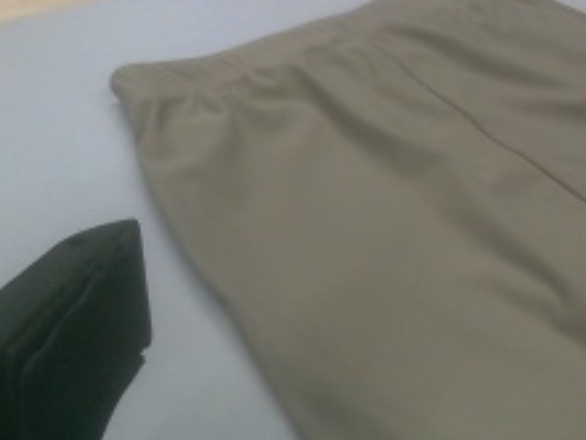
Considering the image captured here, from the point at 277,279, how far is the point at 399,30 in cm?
17.9

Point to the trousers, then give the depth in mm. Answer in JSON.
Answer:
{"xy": [462, 239], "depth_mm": 221}

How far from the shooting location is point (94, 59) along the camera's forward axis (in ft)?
0.94

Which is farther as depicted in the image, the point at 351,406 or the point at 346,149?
the point at 346,149

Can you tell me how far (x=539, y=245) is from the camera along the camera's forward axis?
0.726ft

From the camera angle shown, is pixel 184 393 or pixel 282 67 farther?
pixel 282 67

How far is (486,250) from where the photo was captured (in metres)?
0.22

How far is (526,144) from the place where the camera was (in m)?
0.26

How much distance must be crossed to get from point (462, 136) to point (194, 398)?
0.547ft

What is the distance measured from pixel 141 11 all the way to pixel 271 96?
0.11 m

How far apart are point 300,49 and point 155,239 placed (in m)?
0.14

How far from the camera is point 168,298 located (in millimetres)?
198

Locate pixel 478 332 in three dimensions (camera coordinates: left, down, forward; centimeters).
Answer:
(-6.4, 3.9, 19.5)

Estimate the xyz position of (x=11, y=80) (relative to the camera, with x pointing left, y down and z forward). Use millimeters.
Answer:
(128, -64, 270)

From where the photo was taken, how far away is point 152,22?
1.022ft

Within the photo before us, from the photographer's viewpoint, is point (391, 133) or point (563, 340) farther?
point (391, 133)

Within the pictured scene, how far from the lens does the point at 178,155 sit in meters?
0.24

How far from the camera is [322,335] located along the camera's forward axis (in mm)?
191
